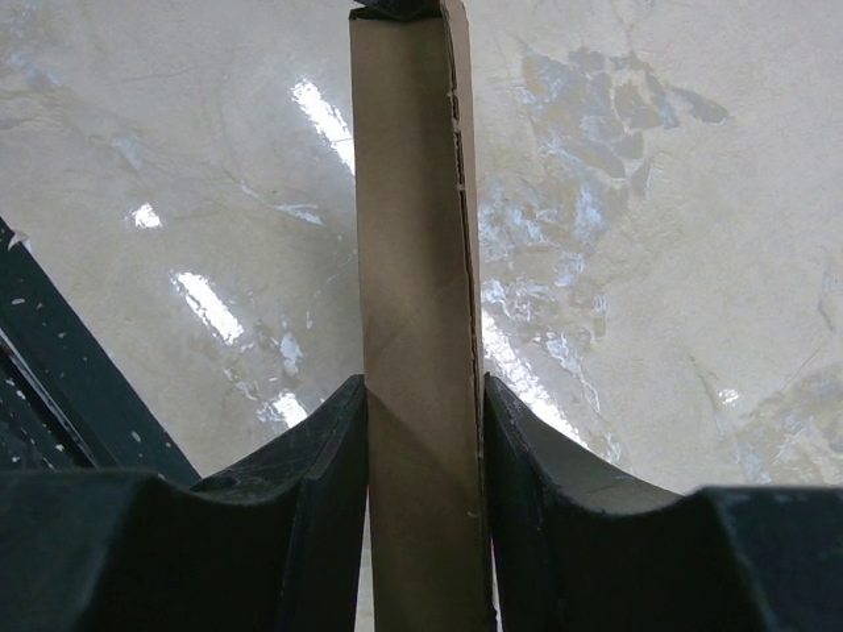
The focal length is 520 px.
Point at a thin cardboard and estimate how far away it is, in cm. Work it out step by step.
Position in the image: (411, 66)
Edges: (364, 319), (477, 315)
Apparent size = sqrt((477 - 364)^2 + (319 - 315)^2) = 113 px
Physical size: about 2.9 cm
Depth = focal length * physical size / apparent size = 520 * 2.9 / 113 = 13.3 cm
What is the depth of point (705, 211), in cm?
27.8
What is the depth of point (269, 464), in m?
0.083
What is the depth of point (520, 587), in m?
0.086
